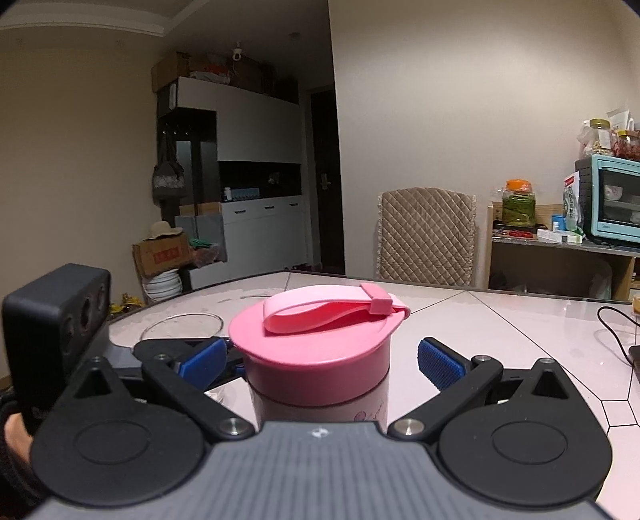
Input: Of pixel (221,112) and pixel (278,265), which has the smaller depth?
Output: Pixel (221,112).
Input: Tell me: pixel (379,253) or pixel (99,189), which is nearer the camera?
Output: Pixel (379,253).
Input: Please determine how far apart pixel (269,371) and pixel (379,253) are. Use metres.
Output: 1.18 m.
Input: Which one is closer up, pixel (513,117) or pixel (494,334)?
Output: Pixel (494,334).
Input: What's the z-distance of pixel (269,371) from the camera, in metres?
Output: 0.12 m.
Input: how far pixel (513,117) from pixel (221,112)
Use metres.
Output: 2.10 m.
